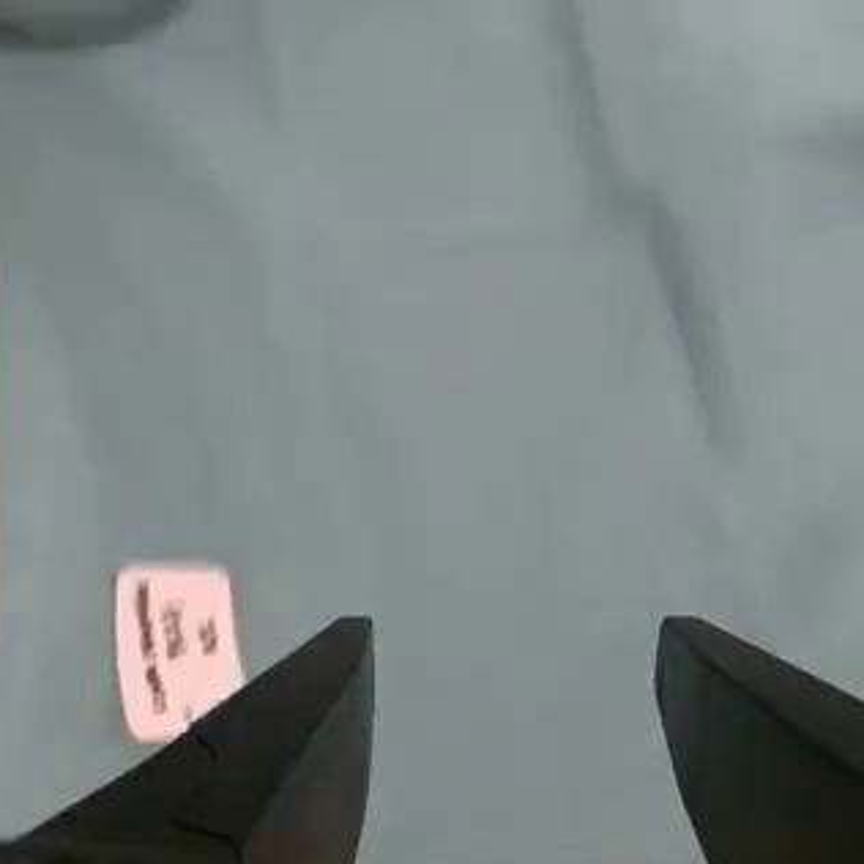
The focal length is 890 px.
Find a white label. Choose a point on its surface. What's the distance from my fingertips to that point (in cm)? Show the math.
Where the fingertips would meet: at (518, 652), depth ≈ 10.9 cm
White label: at (179, 652), depth ≈ 26.5 cm
Ahead = object depth - fingertip depth = 26.5 - 10.9 = 15.6 cm
Right of the fingertips ≈ -8.6 cm
Down from the fingertips ≈ 2.7 cm
Straight-line distance = √(ahead² + right² + down²) = √(15.6² + (-8.6)² + 2.7²) = 18.0 cm
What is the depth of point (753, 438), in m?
0.27
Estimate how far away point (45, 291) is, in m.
0.30
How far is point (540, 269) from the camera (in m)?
0.29
